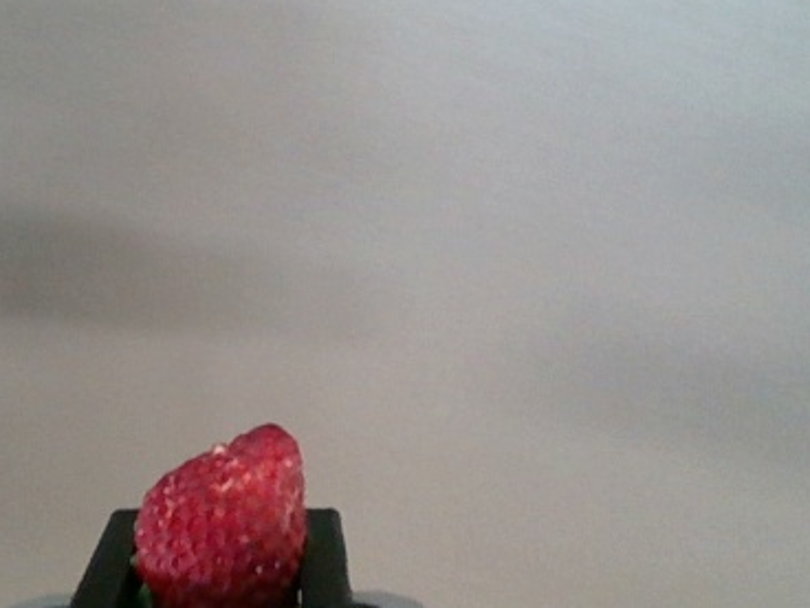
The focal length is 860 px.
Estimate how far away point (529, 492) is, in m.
0.338
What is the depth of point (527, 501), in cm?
33.9
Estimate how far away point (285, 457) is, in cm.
14.4
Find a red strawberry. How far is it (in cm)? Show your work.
Pixel: (219, 532)
Opposite edges: (137, 545), (304, 545)
Apparent size = 304 - 137 = 167 px
True size ≈ 2.7 cm
Distance = focal length · true size / apparent size = 860 · 2.7 / 167 = 13.9 cm
